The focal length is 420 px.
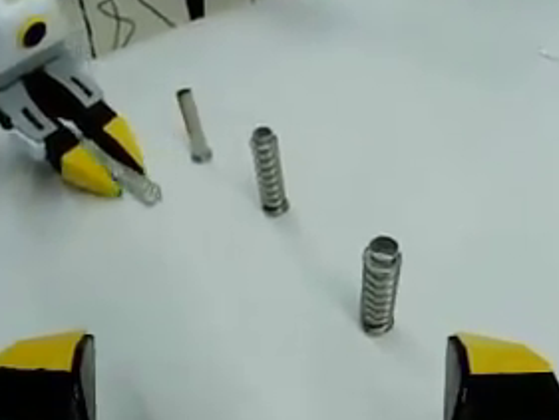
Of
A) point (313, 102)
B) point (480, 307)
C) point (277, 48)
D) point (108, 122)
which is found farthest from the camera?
point (277, 48)

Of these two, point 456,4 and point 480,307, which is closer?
point 480,307

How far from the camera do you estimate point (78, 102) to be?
0.300 metres

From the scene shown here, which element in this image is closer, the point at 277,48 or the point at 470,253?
the point at 470,253

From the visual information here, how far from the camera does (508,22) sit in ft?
1.554

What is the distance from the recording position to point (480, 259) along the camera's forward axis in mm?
217

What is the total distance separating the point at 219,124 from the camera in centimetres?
35.9

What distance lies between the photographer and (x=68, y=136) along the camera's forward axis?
28.6 centimetres

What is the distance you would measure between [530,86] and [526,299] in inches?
9.85

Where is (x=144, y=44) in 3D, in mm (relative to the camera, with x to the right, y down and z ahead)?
(-199, -241, 566)

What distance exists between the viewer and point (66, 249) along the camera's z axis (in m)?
0.264

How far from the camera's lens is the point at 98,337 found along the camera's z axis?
0.211 meters

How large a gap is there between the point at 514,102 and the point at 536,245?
0.567 feet

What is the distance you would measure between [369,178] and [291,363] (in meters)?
0.141

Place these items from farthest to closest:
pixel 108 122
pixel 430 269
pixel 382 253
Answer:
pixel 108 122 > pixel 430 269 > pixel 382 253

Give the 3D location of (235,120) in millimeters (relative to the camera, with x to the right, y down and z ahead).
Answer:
(-38, -78, 362)

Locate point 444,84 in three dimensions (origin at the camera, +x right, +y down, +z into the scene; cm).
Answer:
(15.7, -11.4, 36.4)

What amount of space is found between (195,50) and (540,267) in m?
0.464

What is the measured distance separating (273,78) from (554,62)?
317 millimetres

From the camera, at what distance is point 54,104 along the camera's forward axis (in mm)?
313

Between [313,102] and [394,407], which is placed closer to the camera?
[394,407]

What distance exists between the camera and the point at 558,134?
287 millimetres

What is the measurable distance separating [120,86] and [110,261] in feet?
0.930
